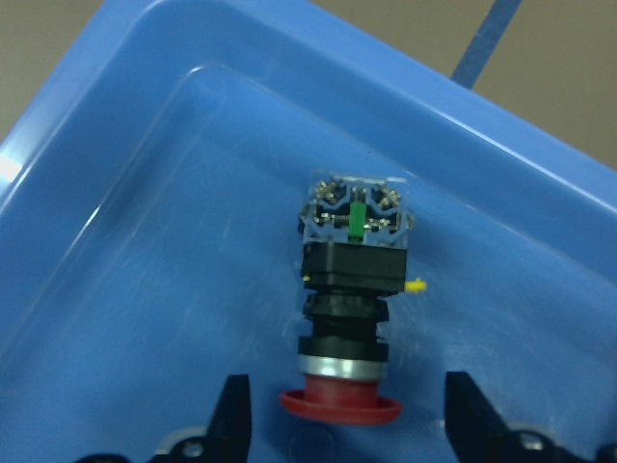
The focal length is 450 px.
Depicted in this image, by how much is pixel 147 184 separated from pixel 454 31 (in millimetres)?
140

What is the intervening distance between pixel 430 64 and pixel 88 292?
6.34 inches

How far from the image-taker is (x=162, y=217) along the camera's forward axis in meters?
0.164

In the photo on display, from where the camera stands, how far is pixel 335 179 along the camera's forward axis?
14.4 centimetres

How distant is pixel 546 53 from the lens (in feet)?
0.620

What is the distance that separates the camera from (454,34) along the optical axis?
188 millimetres

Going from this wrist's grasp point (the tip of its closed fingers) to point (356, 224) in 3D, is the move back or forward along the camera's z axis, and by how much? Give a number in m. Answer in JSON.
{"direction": "back", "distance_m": 0.021}

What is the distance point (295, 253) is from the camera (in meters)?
0.166

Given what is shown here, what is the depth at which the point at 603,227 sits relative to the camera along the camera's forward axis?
6.02 inches

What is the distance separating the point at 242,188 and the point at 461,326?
0.313 feet

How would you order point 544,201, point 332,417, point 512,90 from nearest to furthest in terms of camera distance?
point 332,417
point 544,201
point 512,90

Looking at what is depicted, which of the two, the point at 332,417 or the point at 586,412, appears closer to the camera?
the point at 332,417

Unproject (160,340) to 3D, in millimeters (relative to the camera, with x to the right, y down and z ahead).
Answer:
(-54, 39, 160)

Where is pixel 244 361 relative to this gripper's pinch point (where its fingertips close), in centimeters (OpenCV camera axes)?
(-3.6, -1.1, 0.0)

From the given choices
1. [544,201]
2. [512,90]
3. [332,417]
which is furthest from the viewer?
[512,90]

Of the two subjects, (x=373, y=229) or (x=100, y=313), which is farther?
(x=100, y=313)

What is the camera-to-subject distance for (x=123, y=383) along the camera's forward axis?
15.8cm

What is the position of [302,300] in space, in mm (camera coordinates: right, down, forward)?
(-3, 25, 164)

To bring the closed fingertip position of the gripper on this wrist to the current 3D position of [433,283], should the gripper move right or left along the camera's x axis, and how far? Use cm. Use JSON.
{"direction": "right", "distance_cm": 3.3}

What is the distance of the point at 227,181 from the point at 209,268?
3.3 centimetres

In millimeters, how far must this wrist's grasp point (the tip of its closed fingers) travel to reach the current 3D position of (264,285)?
48

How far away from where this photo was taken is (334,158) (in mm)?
173

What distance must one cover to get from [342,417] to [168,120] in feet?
0.401

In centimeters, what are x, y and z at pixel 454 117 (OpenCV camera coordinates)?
(4.8, -3.9, 15.0)

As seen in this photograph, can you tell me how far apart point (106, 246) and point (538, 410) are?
166 mm

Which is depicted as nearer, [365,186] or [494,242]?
[365,186]

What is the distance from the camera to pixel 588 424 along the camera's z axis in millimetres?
160
